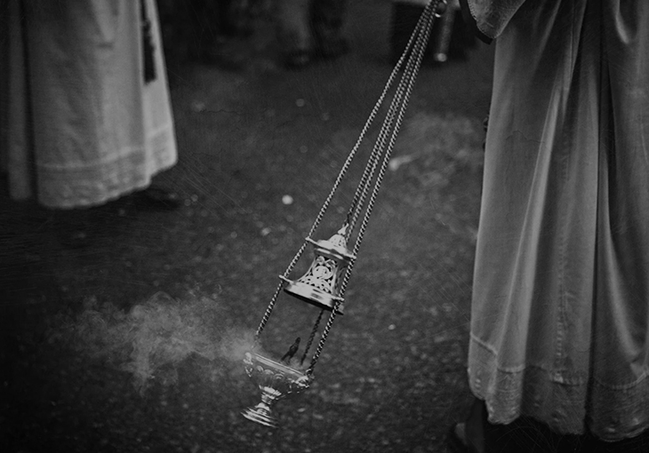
Question: The censer bowl — how wide is it in reality?
Answer: 0.10 meters

Question: please estimate depth for the censer bowl
Answer: 1.69 meters

